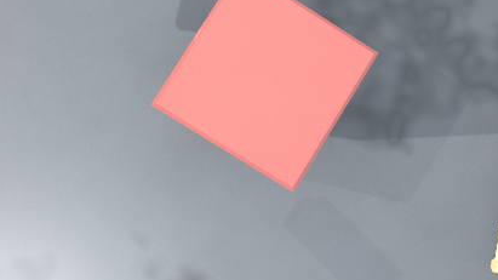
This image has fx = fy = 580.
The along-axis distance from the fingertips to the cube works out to 4 centimeters.
